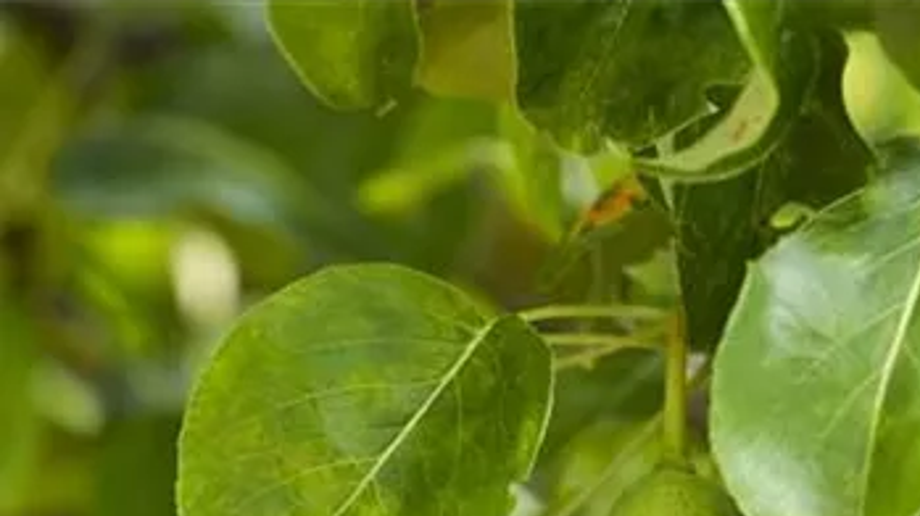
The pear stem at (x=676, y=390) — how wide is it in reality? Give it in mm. 3 mm
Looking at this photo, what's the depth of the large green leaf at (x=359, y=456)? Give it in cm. 71.7 cm
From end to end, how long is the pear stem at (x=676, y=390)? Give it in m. 0.024 m
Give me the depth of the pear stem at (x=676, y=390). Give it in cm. 74.4 cm
